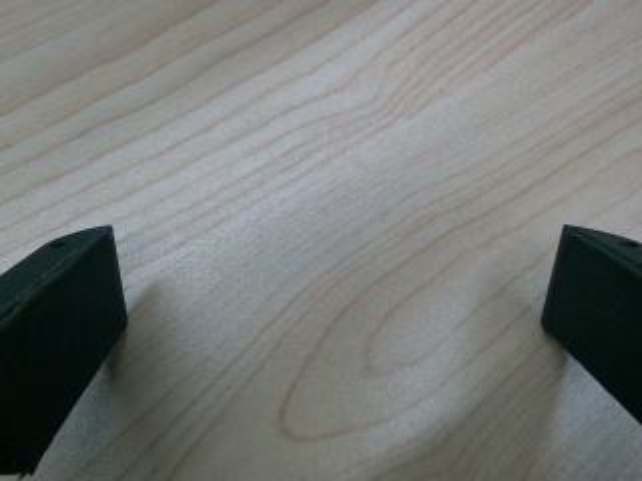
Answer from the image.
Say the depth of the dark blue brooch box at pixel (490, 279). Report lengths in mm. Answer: Can't see any dark blue brooch box
Give the pixel coordinates of the table. Answer: (324, 151)
distance from the surface at (594, 171) to the surface at (418, 353) in mm? Answer: 54 millimeters
Depth to the surface at (434, 53), please. Report lengths in mm. Answer: 102 millimeters
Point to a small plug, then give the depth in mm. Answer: Not in frame
